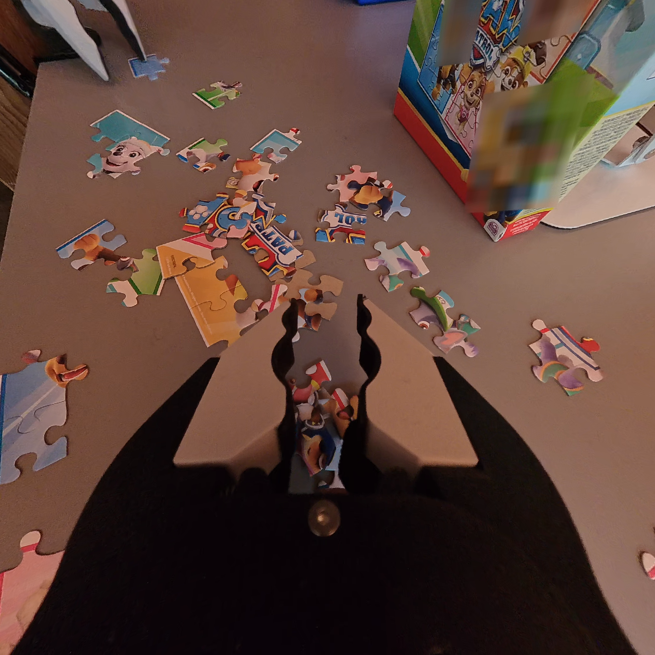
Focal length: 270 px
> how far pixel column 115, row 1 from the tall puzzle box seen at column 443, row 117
344 mm.
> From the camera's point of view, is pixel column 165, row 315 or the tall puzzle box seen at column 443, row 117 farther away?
The tall puzzle box seen at column 443, row 117.
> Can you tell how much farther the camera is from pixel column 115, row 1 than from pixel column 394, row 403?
195 mm.
